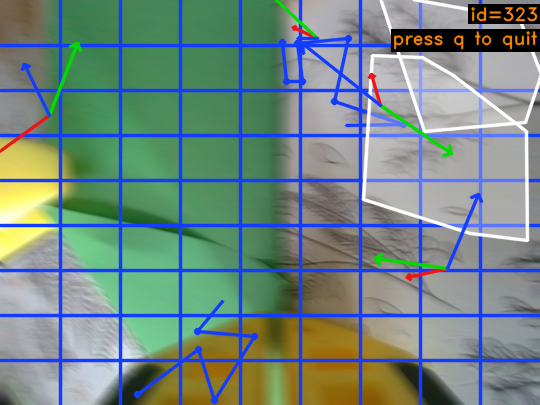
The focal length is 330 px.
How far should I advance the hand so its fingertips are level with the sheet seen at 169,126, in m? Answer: 0.032 m
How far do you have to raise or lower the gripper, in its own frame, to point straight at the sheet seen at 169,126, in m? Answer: 0.050 m up
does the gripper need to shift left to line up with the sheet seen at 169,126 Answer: Yes
